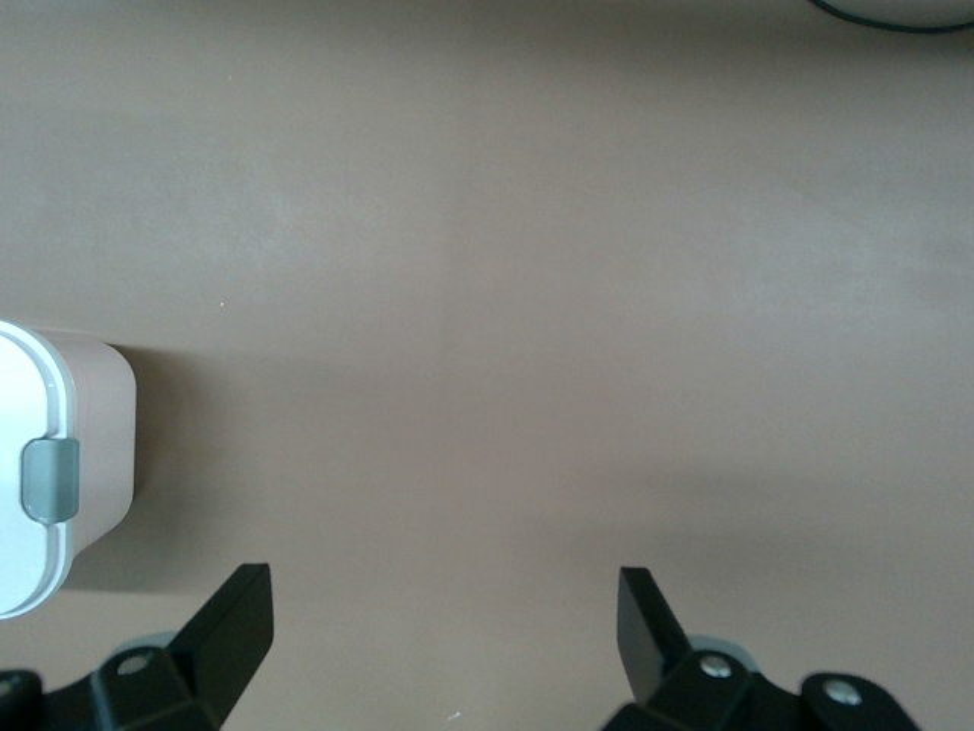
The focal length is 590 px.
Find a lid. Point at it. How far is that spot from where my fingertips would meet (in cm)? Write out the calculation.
Where the fingertips would meet: pixel (452, 582), depth ≈ 16.4 cm
Lid: pixel (38, 448), depth ≈ 44.3 cm
Ahead = object depth − fingertip depth = 44.3 − 16.4 = 27.9 cm
Right of the fingertips ≈ -33.3 cm
Down from the fingertips ≈ 0.1 cm
Total distance = √(ahead² + right² + down²) = √(27.9² + (-33.3)² + 0.1²) = 43.4 cm
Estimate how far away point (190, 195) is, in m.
0.58
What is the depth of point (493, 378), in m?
0.60
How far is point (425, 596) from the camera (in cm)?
61.5
